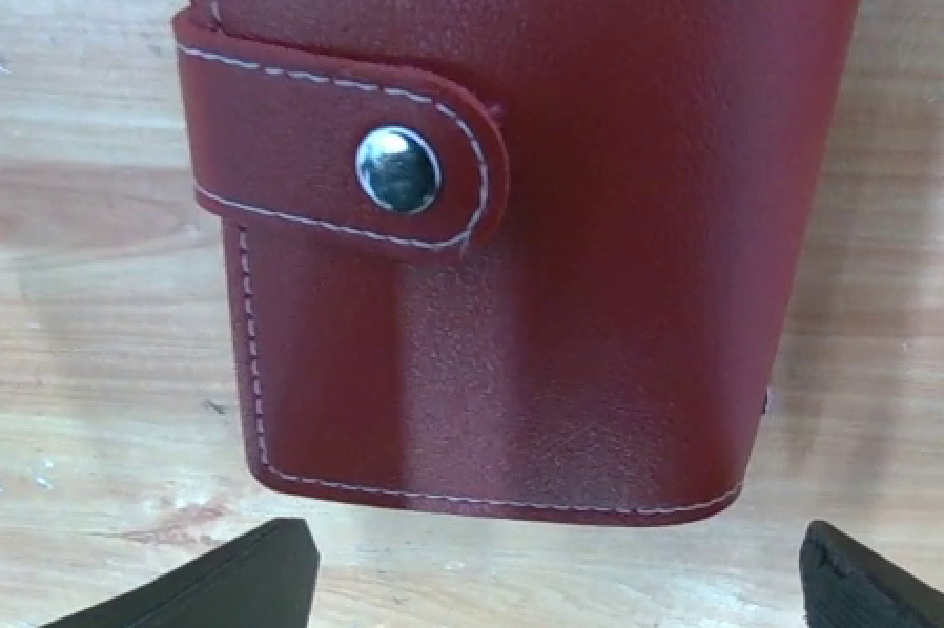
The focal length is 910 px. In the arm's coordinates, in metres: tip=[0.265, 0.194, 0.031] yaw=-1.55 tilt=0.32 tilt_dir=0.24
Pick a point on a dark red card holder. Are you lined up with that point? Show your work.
Dark red card holder: at (507, 314)
Spot straight below the gripper: (554, 493)
Offset right in the image ≈ -0.003 m
Offset up in the image ≈ 0.048 m
Image right, in the arm's axes = (cos(yaw), sin(yaw)) = (cos(-1.55), sin(-1.55)) = (0.021, -1.000)
Image up, in the arm's axes = (-sin(yaw), cos(yaw)) = (1.000, 0.021)
Move = offset right × image right + offset up × image up = -0.003 × (0.021, -1.000) + 0.048 × (1.000, 0.021) = (0.048, 0.004) m
Target = tip + move = (0.265, 0.194) + (0.048, 0.004) = (0.313, 0.198) m
Length of the move = √(0.048² + 0.004²) = 0.048 m
Lined up (within 0.02 m)? 0.048 ≥ 0.02, so no
